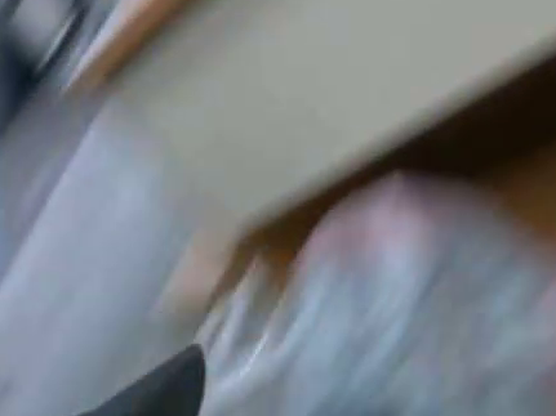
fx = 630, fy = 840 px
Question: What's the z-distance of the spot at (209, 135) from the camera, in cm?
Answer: around 57.9 cm

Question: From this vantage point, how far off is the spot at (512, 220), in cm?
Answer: around 65.8 cm

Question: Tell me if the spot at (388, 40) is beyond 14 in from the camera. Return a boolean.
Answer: true

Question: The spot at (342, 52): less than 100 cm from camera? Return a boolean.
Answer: true

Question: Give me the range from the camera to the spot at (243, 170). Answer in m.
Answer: around 0.593 m

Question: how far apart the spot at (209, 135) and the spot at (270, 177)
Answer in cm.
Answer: around 5.8 cm

